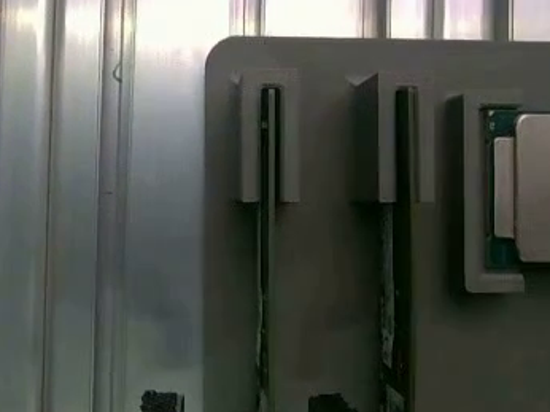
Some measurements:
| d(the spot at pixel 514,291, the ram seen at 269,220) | 7.6cm |
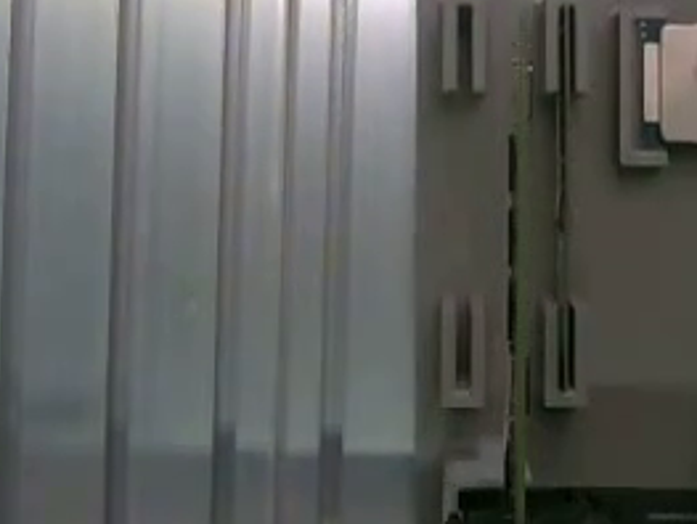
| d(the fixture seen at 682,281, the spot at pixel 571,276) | 4.2cm |
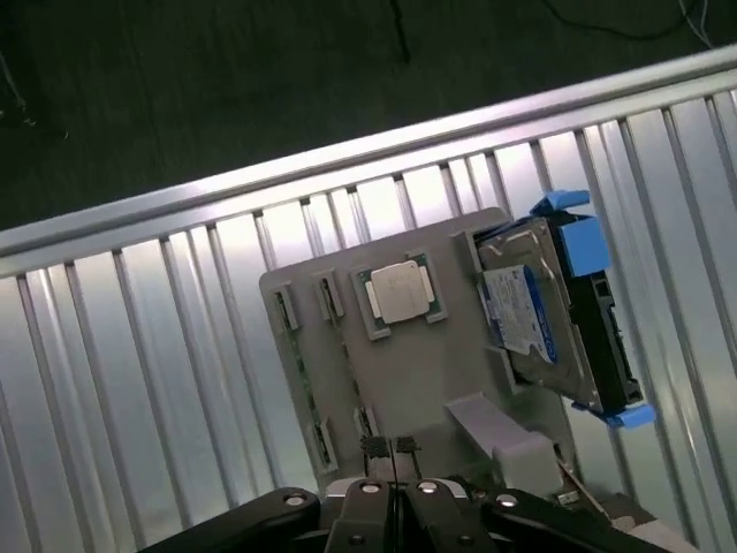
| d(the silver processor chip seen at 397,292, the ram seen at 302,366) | 9.6cm |
